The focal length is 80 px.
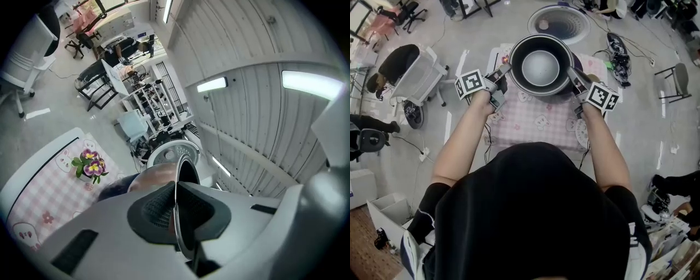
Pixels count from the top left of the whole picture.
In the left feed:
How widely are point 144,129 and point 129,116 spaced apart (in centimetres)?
47.7

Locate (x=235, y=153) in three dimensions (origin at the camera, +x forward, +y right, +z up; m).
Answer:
(2.477, 2.117, -0.406)

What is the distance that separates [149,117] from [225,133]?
8.274ft

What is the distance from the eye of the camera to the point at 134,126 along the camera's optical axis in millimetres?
1947

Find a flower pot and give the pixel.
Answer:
(90, 163)

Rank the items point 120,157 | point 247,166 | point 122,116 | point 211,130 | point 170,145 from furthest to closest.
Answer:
point 211,130 → point 247,166 → point 122,116 → point 120,157 → point 170,145

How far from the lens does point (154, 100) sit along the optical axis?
10.183 feet

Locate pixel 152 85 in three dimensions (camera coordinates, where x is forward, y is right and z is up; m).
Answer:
(2.668, -0.810, 2.078)

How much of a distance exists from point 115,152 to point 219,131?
10.540 ft

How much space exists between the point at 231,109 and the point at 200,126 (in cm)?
200.4

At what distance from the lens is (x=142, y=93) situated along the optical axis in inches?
121.04

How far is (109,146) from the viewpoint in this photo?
138.8 centimetres

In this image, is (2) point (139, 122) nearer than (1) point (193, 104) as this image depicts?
Yes

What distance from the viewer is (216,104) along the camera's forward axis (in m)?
2.35

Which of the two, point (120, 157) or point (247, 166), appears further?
point (247, 166)

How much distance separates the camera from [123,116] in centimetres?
177.2

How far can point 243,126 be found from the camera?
68.04 inches

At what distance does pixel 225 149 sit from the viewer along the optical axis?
3.02 metres
